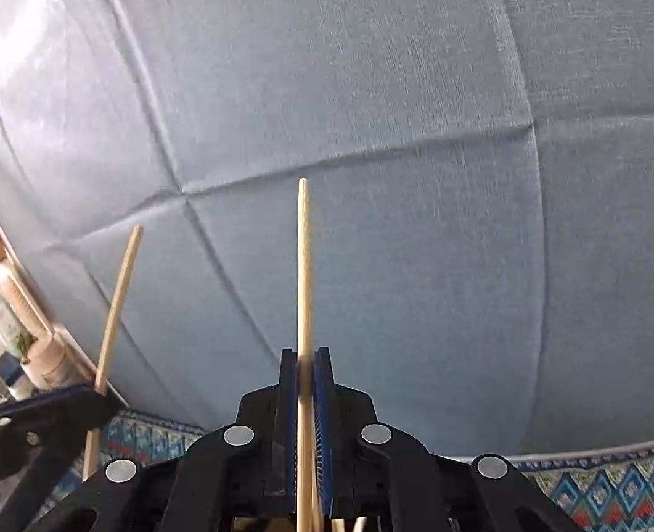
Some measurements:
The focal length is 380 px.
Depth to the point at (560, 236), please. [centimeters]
17.9 cm.

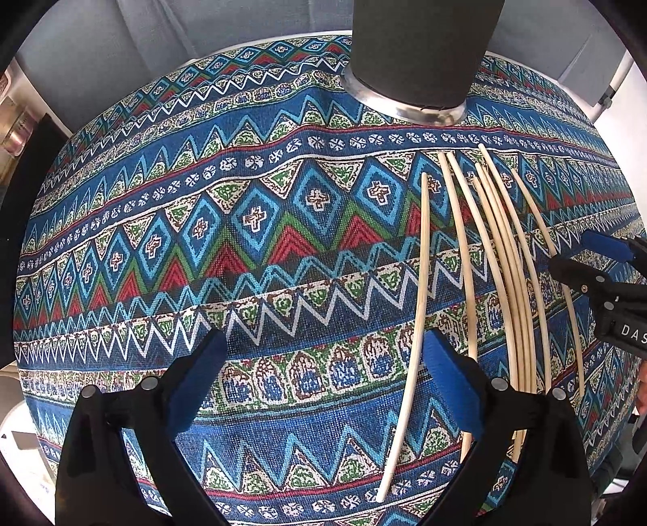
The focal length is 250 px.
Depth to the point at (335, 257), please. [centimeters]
12.8 cm.

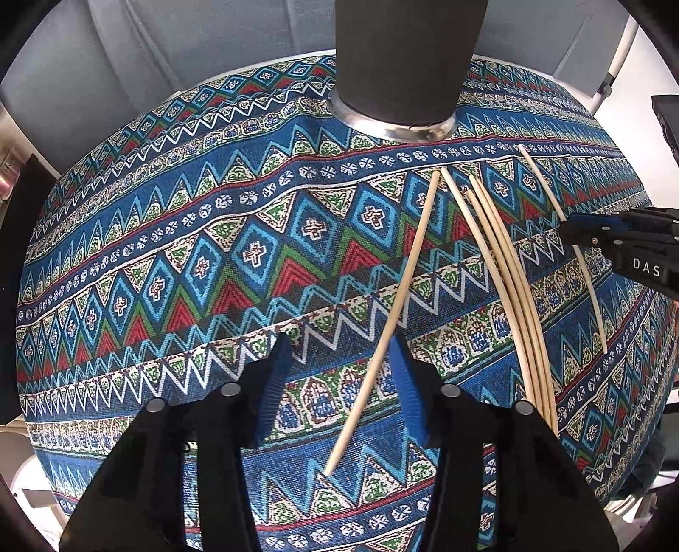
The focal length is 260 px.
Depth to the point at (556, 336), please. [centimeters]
12.7 cm.

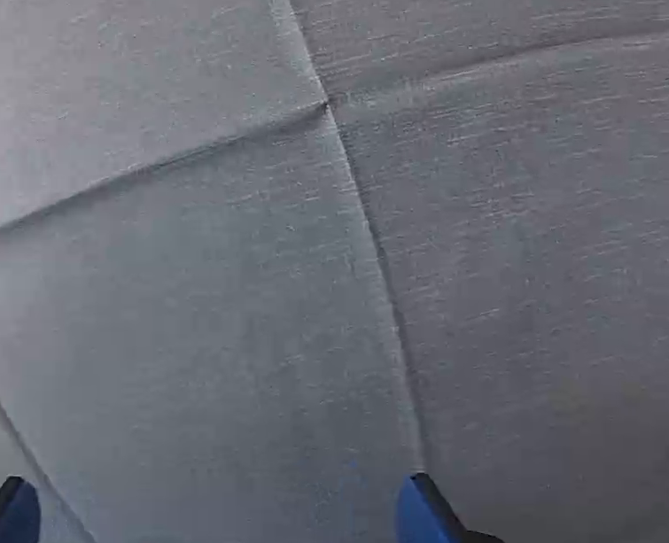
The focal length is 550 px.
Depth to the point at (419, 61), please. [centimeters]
19.7 cm.

